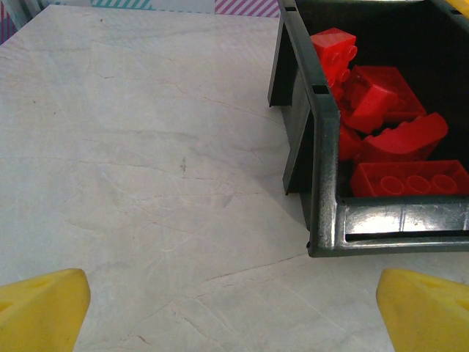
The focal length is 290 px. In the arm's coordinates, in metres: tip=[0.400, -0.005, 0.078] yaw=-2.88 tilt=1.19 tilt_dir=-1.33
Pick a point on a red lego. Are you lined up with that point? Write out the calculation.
Red lego: at (445, 176)
Spot straight below the gripper: (226, 333)
Gap right in the picture ≈ 0.128 m
Gap up in the picture ≈ 0.077 m
Picture right, in the arm's axes = (cos(yaw), sin(yaw)) = (cos(-2.88), sin(-2.88)) = (-0.966, -0.259)
Picture up, in the arm's axes = (-sin(yaw), cos(yaw)) = (0.259, -0.966)
Move = gap right × picture right + gap up × picture up = 0.128 × (-0.966, -0.259) + 0.077 × (0.259, -0.966) = (-0.104, -0.108) m
Target = tip + move = (0.400, -0.005) + (-0.104, -0.108) = (0.296, -0.113) m
Length of the move = √((-0.104)² + (-0.108)²) = 0.150 m
Lined up (within 0.02 m)? 0.150 ≥ 0.02, so no
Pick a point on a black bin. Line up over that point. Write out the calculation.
Black bin: at (418, 37)
Spot straight below the gripper: (226, 333)
Gap right in the picture ≈ 0.142 m
Gap up in the picture ≈ 0.187 m
Picture right, in the arm's axes = (cos(yaw), sin(yaw)) = (cos(-2.88), sin(-2.88)) = (-0.966, -0.259)
Picture up, in the arm's axes = (-sin(yaw), cos(yaw)) = (0.259, -0.966)
Move = gap right × picture right + gap up × picture up = 0.142 × (-0.966, -0.259) + 0.187 × (0.259, -0.966) = (-0.089, -0.217) m
Target = tip + move = (0.400, -0.005) + (-0.089, -0.217) = (0.311, -0.222) m
Length of the move = √((-0.089)² + (-0.217)²) = 0.235 m
Lined up already (within 0.02 m)? 0.235 ≥ 0.02, so no
